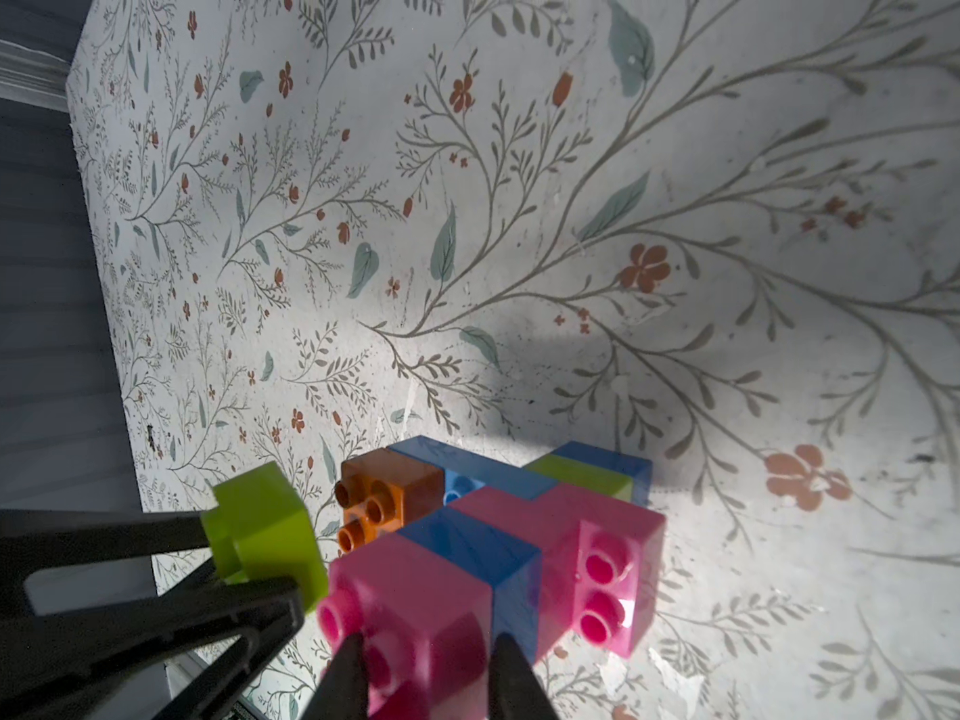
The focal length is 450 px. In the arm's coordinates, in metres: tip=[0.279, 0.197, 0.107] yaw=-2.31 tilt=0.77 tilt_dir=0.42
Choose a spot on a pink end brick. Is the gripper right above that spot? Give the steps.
Pink end brick: at (403, 596)
Going straight down, the gripper lands at: (439, 656)
Offset right in the image ≈ -0.004 m
Offset up in the image ≈ 0.014 m
Image right, in the arm's axes = (cos(yaw), sin(yaw)) = (cos(-2.31), sin(-2.31)) = (-0.674, -0.739)
Image up, in the arm's axes = (-sin(yaw), cos(yaw)) = (0.739, -0.674)
Move = offset right × image right + offset up × image up = -0.004 × (-0.674, -0.739) + 0.014 × (0.739, -0.674) = (0.013, -0.006) m
Goal = tip + move = (0.279, 0.197) + (0.013, -0.006) = (0.292, 0.191) m
Distance to move = √(0.013² + (-0.006)²) = 0.014 m
Lined up (within 0.02 m)? 0.014 < 0.02, so yes
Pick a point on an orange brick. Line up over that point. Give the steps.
Orange brick: at (390, 488)
Going straight down, the gripper lands at: (439, 656)
Offset right in the image ≈ -0.048 m
Offset up in the image ≈ 0.014 m
Image right, in the arm's axes = (cos(yaw), sin(yaw)) = (cos(-2.31), sin(-2.31)) = (-0.674, -0.739)
Image up, in the arm's axes = (-sin(yaw), cos(yaw)) = (0.739, -0.674)
Move = offset right × image right + offset up × image up = -0.048 × (-0.674, -0.739) + 0.014 × (0.739, -0.674) = (0.043, 0.026) m
Goal = tip + move = (0.279, 0.197) + (0.043, 0.026) = (0.322, 0.223) m
Distance to move = √(0.043² + 0.026²) = 0.050 m
Already lined up (within 0.02 m)? 0.050 ≥ 0.02, so no
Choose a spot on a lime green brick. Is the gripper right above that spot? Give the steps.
Lime green brick: at (259, 531)
Going straight down, the gripper lands at: (439, 656)
Offset right in the image ≈ -0.049 m
Offset up in the image ≈ 0.015 m
Image right, in the arm's axes = (cos(yaw), sin(yaw)) = (cos(-2.31), sin(-2.31)) = (-0.674, -0.739)
Image up, in the arm's axes = (-sin(yaw), cos(yaw)) = (0.739, -0.674)
Move = offset right × image right + offset up × image up = -0.049 × (-0.674, -0.739) + 0.015 × (0.739, -0.674) = (0.044, 0.026) m
Goal = tip + move = (0.279, 0.197) + (0.044, 0.026) = (0.323, 0.223) m
Distance to move = √(0.044² + 0.026²) = 0.051 m
Lined up (within 0.02 m)? 0.051 ≥ 0.02, so no
